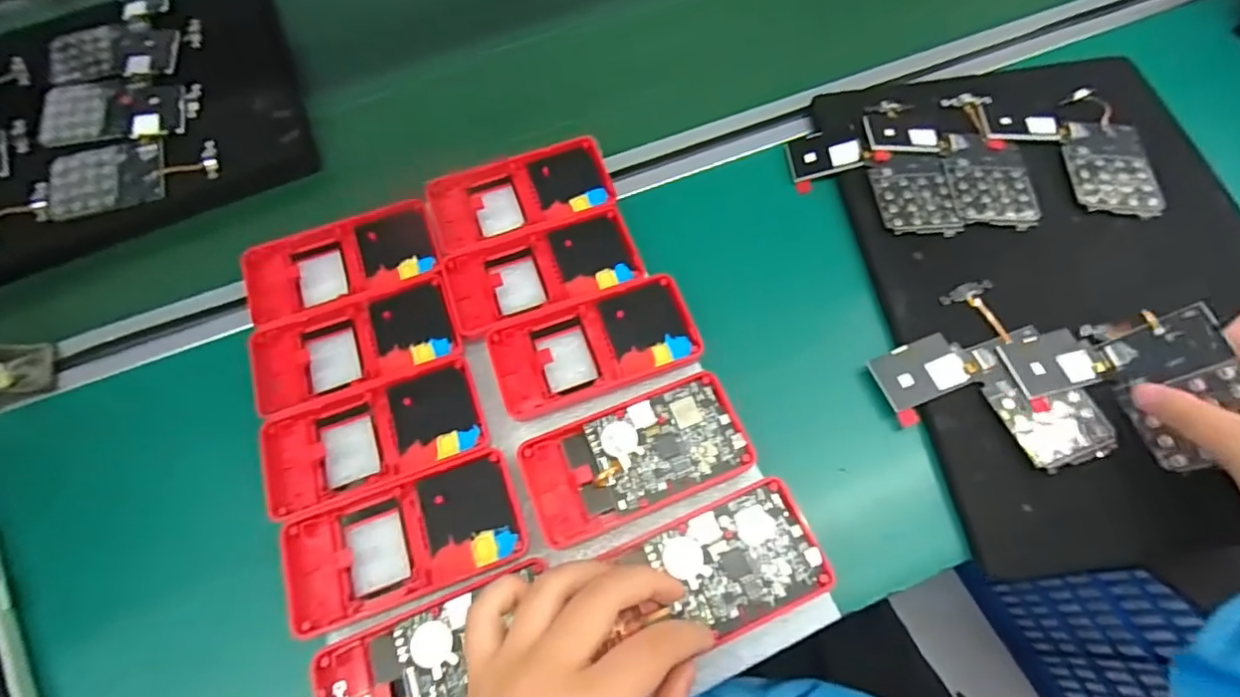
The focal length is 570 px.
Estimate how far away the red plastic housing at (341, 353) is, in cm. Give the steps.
Edges: (251, 376), (451, 314)
Real size ~ 13.1 cm
Size in pixels = sqrt((451 - 251)**2 + (376 - 314)**2) = 209 px
Depth = focal length * real size / size in pixels = 570 * 13.1 / 209 = 35.7 cm
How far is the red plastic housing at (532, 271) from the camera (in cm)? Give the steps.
Edges: (450, 300), (631, 238)
Real size ~ 12.6 cm
Size in pixels = sqrt((631 - 450)**2 + (300 - 238)**2) = 191 px
Depth = focal length * real size / size in pixels = 570 * 12.6 / 191 = 37.6 cm
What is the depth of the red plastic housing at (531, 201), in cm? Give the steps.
Edges: (429, 220), (606, 165)
Real size ~ 12.7 cm
Size in pixels = sqrt((606 - 429)**2 + (220 - 165)**2) = 185 px
Depth = focal length * real size / size in pixels = 570 * 12.7 / 185 = 39.1 cm
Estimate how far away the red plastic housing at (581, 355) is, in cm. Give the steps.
Edges: (497, 380), (690, 312)
Real size ~ 12.5 cm
Size in pixels = sqrt((690 - 497)**2 + (380 - 312)**2) = 205 px
Depth = focal length * real size / size in pixels = 570 * 12.5 / 205 = 34.8 cm
